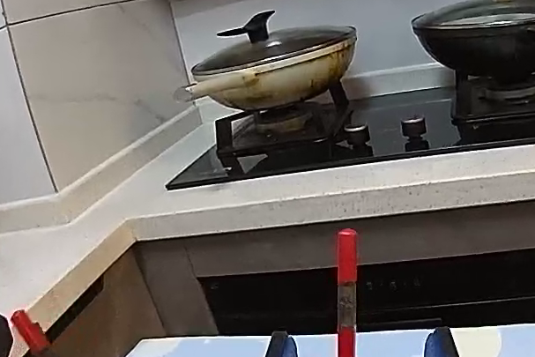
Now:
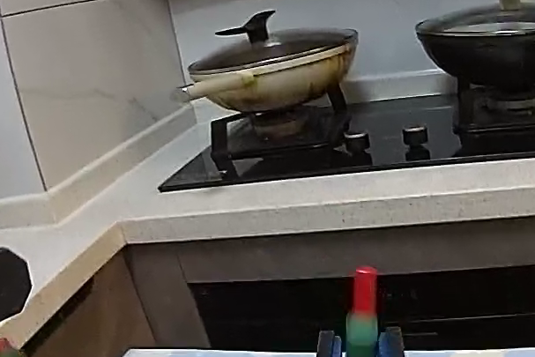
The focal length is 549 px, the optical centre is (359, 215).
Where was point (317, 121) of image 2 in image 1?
[319, 116]
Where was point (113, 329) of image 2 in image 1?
[124, 322]
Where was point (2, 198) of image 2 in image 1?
[13, 201]
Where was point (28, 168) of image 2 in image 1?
[39, 171]
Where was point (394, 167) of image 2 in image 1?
[393, 157]
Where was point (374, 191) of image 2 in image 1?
[374, 182]
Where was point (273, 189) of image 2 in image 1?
[276, 183]
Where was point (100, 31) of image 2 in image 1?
[104, 36]
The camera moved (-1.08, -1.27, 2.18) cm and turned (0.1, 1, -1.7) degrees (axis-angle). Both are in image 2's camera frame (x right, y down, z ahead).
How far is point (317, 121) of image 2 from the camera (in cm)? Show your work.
Same point in image 1: (319, 116)
Lens distortion: small
Without the rotation = (319, 116) rotated by (-0.1, -1, 1.7) degrees = (312, 116)
Parallax in x = 312 - 317 = -5 px, too small to triangulate
Depth ≈ 101.3 cm
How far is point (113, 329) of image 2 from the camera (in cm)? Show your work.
Same point in image 1: (124, 322)
Lens distortion: too large to triangulate
Depth ≈ 75.6 cm
